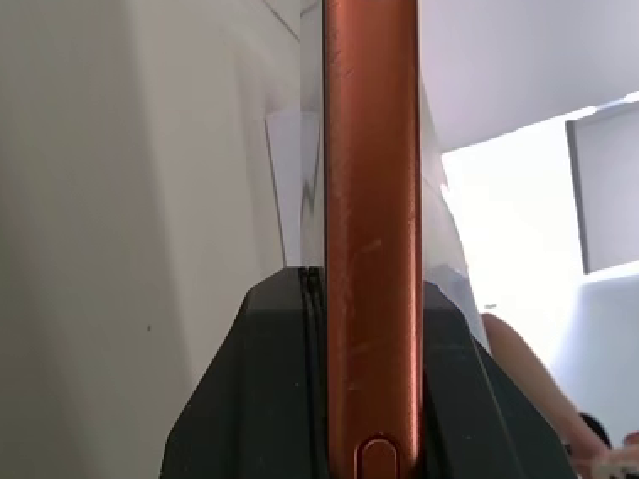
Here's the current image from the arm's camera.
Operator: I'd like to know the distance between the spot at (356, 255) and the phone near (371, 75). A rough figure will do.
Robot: 2 centimetres
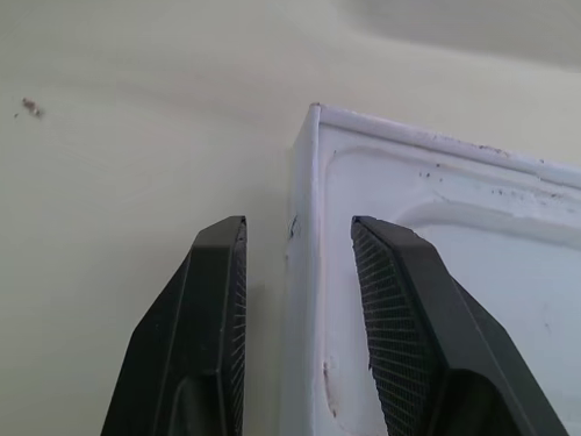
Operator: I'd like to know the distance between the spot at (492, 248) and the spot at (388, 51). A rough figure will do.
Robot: 9 centimetres
